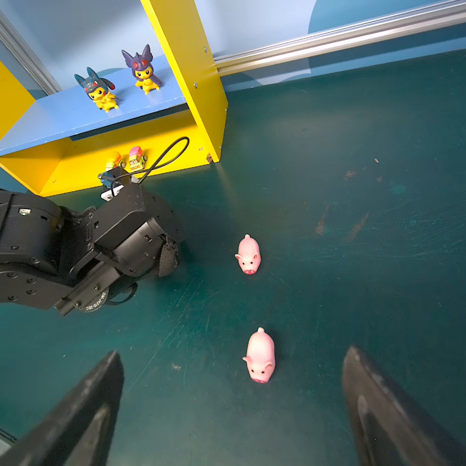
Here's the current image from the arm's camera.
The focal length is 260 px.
Operator: Using the blue board located at [62, 115] as the baseline, is the small pink soft-plastic pig located at [261, 358] closer to the camera or farther from it?
Robot: Closer.
Operator: For the small pink soft-plastic pig located at [261, 358] to end up at the blue board located at [62, 115], does it shift right or left?
Robot: Left.
Operator: Which direction in the image, down or up, should the blue board located at [62, 115] be moved toward the small pink soft-plastic pig located at [261, 358]?
Robot: Down.
Operator: Is the width of the small pink soft-plastic pig located at [261, 358] small enough for fingers that open to 5.1 cm? Yes or no?
Robot: Yes.
